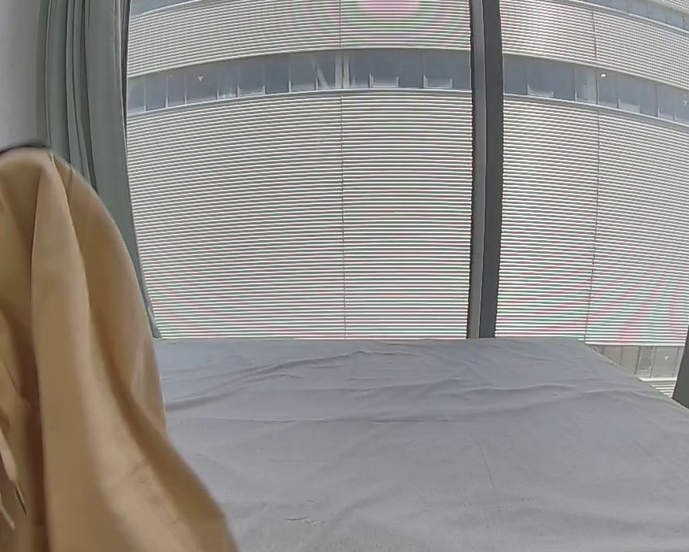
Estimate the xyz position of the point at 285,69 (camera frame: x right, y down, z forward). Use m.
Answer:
(-0.223, -0.785, 1.502)

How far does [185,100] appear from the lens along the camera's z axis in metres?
1.506

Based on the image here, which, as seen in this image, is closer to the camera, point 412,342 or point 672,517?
point 672,517

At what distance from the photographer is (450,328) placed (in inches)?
61.84

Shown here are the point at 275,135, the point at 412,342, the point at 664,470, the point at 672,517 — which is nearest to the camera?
the point at 672,517

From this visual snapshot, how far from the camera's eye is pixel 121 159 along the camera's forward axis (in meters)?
1.402

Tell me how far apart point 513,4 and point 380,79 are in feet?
1.969

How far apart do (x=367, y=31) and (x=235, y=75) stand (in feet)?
1.713

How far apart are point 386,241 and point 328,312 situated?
13.69 inches

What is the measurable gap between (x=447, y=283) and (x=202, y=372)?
955 millimetres

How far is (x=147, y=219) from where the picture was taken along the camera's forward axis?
4.997 feet

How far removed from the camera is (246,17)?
4.894ft

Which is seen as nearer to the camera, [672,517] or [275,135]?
[672,517]

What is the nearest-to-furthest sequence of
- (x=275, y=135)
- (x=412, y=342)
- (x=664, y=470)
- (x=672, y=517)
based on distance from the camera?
(x=672, y=517) < (x=664, y=470) < (x=412, y=342) < (x=275, y=135)

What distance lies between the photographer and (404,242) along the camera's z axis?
1.549m

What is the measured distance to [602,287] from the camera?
4.651 feet

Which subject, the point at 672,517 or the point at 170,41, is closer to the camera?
the point at 672,517

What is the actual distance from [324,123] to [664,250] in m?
1.409

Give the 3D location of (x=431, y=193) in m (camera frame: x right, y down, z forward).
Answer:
(0.324, -0.317, 1.536)

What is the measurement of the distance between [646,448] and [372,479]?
524 millimetres

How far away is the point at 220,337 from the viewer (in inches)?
61.65

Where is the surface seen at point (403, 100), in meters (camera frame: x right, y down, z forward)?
(0.217, -0.665, 1.509)

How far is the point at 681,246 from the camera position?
4.491 feet
